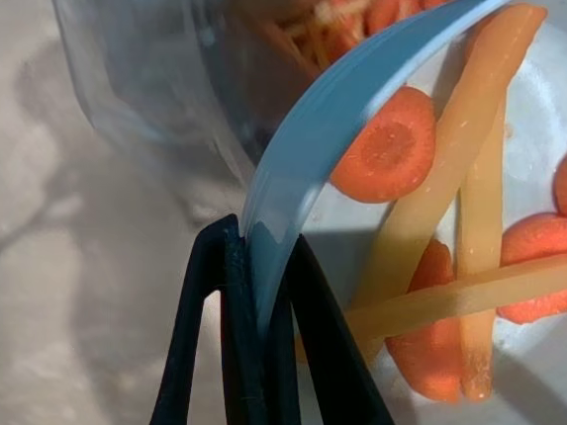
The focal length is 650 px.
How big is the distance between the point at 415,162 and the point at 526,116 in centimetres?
3.8

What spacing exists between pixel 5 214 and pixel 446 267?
1.402 feet

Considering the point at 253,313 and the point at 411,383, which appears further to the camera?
the point at 411,383

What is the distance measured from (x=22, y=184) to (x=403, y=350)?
41.0 centimetres

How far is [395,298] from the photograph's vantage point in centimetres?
14.6

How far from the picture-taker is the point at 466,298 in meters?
0.147

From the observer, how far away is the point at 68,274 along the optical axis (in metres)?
0.509

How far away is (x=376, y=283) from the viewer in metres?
0.146

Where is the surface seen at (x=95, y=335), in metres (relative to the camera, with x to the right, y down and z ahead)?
(-0.160, 0.105, 0.524)

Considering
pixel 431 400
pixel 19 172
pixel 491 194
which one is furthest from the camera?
pixel 19 172

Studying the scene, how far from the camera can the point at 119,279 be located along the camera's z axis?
0.516m

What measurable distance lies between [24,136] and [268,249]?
429mm

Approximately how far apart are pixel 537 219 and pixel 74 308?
0.432 meters

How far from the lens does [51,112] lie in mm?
479

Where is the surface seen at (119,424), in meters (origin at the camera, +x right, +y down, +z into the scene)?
(-0.146, 0.189, 0.545)

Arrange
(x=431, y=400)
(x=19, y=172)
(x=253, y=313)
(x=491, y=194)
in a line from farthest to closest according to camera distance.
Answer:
(x=19, y=172)
(x=431, y=400)
(x=491, y=194)
(x=253, y=313)

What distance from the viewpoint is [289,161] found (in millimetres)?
112

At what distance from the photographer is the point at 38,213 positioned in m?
0.494

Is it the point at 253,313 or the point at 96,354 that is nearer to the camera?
the point at 253,313

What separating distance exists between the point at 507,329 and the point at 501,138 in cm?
6.1

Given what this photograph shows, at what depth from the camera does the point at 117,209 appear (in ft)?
1.650

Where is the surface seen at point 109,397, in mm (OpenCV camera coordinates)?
(-153, 163, 538)

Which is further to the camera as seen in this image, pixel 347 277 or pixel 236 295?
pixel 347 277
